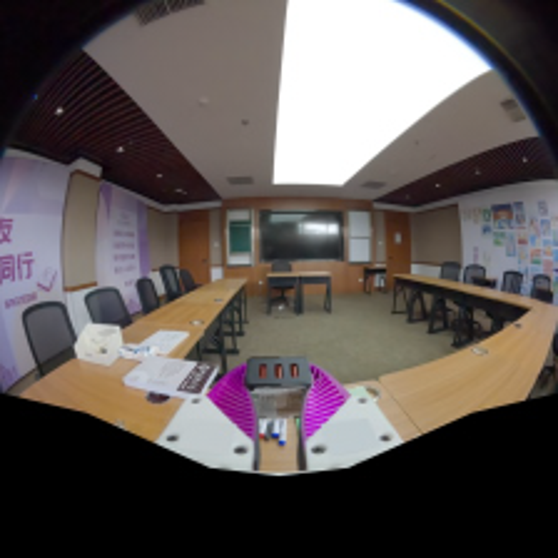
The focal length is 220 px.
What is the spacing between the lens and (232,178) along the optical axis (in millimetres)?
3928

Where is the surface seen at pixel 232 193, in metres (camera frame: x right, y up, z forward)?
(-1.120, 2.054, 4.923)

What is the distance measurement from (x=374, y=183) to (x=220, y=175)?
3233 mm

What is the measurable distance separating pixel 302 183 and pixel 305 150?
160.8cm

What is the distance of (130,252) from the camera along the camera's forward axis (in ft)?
11.90

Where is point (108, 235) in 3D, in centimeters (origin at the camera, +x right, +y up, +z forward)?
(-293.9, 73.3, 281.7)

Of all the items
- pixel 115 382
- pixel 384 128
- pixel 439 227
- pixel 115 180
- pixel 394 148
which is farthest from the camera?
pixel 439 227

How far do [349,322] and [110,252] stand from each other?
4.30 metres

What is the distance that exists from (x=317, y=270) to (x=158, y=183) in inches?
176.42

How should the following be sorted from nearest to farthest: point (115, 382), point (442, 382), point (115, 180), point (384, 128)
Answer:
1. point (442, 382)
2. point (115, 382)
3. point (384, 128)
4. point (115, 180)

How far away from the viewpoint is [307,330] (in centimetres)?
316.4

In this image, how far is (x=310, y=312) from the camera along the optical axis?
415.1 cm

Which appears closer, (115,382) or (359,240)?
(115,382)

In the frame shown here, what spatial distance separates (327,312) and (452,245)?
389.9cm

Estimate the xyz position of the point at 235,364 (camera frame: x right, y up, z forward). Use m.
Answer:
(-0.456, -0.903, 2.115)

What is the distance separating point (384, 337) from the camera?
2.67 m

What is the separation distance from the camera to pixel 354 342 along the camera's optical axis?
260.8cm

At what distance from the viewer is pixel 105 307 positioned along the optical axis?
1314 mm

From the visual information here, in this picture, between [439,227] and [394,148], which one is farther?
[439,227]

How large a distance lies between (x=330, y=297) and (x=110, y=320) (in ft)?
11.82

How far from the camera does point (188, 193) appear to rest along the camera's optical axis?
14.773 feet

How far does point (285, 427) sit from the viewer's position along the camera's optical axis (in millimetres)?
396

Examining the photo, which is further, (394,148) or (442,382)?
(394,148)
